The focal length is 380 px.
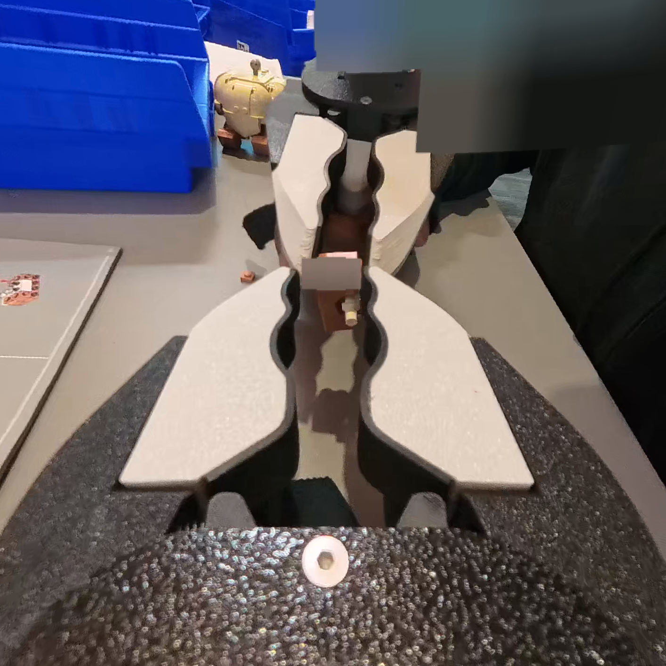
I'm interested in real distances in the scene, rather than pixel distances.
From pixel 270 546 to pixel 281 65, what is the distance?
2.751 ft

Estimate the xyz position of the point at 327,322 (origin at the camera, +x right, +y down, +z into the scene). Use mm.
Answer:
(-3, -5, 163)

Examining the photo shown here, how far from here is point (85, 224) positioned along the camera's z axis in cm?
27.0

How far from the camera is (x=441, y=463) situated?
0.219ft

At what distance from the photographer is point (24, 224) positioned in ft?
0.854

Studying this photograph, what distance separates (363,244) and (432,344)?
0.493 ft

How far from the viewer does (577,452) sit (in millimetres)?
69

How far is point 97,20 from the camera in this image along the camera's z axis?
0.348 meters

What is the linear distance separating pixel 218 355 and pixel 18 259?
0.771 ft

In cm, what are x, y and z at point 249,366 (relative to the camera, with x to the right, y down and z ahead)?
(-1.9, 0.7, 8.5)

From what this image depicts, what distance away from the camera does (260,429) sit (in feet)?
0.236

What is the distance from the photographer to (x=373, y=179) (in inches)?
7.03

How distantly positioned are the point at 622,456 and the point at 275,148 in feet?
0.806

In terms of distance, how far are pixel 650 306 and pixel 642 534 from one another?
0.692 ft

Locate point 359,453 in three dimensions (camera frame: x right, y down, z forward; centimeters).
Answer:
(0.5, 2.4, 8.0)

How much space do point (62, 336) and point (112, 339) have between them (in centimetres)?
2.4

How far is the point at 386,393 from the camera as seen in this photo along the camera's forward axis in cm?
7.9

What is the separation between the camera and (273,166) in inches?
6.42
